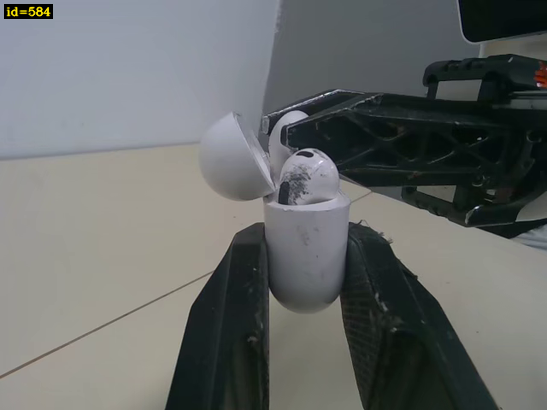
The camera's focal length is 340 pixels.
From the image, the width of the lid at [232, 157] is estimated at 1.5cm.
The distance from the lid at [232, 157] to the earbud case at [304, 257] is 2.7cm.
